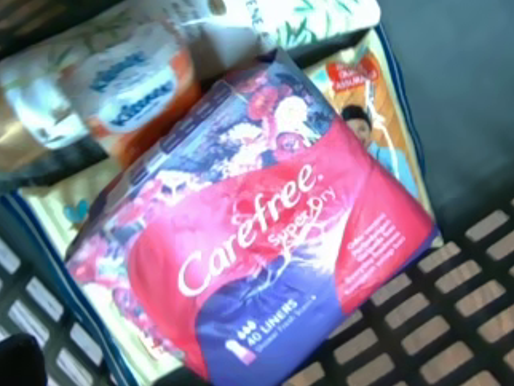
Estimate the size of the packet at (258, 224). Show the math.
True span: about 12.6 cm
Edge pixels: (144, 330), (354, 136)
Span in pixels = sqrt((354 - 144)^2 + (330 - 136)^2) = 286 px
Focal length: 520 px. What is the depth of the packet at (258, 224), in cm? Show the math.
Depth = focal length * true span / span in pixels = 520 * 12.6 / 286 = 22.9 cm
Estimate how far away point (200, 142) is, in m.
0.213
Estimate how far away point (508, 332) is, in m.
0.261
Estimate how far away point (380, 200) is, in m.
0.238
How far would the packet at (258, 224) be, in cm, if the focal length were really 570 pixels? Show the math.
Depth = focal length * true span / span in pixels = 570 * 12.6 / 286 = 25.1 cm
